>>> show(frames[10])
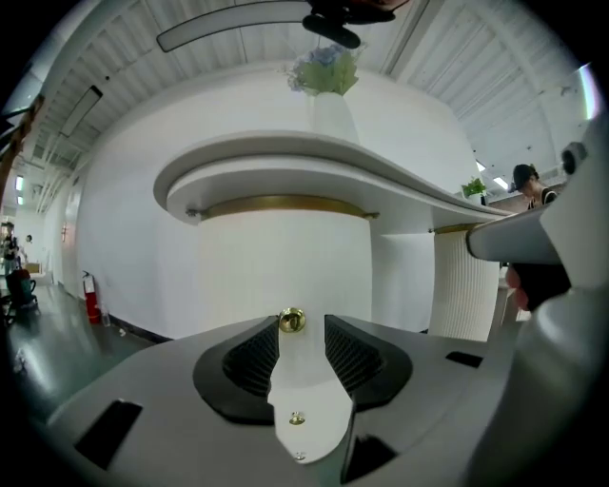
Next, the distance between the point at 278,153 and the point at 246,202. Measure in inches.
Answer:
2.7
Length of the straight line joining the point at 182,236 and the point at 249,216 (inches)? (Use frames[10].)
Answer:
29.2
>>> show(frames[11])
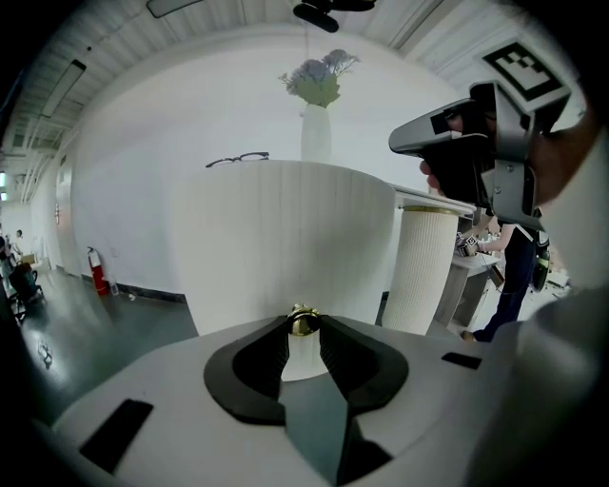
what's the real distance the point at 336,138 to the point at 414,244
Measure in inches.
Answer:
29.7
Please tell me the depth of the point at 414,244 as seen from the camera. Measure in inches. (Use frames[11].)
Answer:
21.8
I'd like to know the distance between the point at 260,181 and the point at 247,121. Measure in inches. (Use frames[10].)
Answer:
38.2
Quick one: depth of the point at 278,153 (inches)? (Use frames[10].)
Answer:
4.2
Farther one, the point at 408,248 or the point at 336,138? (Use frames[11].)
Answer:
point at 336,138
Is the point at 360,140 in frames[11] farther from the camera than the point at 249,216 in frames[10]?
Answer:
Yep
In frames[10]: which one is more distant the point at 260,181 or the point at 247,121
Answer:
point at 247,121
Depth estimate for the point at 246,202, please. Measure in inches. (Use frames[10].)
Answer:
6.0
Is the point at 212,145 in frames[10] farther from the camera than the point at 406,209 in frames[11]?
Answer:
Nope
